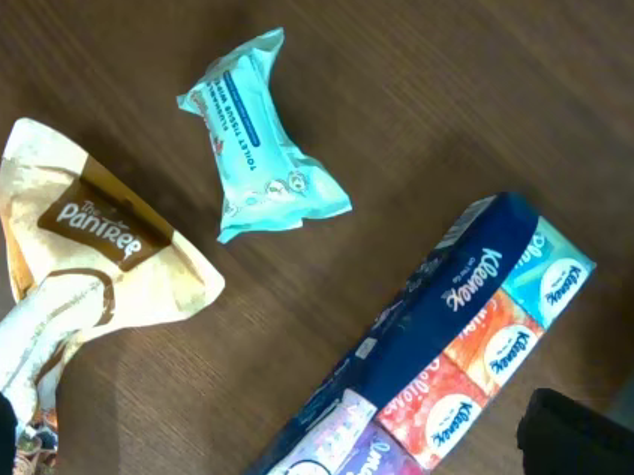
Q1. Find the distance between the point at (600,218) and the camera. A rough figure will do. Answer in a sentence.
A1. I'd estimate 15 in.

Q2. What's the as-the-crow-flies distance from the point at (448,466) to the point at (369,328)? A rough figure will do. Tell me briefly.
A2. About 4 in.

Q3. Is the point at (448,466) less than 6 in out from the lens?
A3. no

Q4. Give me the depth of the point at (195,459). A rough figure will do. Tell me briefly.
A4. Close to 12 in.

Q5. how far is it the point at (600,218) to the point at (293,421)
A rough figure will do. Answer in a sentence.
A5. They're about 11 in apart.

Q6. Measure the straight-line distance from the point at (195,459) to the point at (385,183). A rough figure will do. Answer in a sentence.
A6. It comes to 9 in.

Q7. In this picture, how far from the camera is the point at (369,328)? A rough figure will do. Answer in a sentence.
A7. It's roughly 13 in from the lens.

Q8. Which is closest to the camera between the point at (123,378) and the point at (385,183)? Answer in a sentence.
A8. The point at (123,378) is nearer the lens.

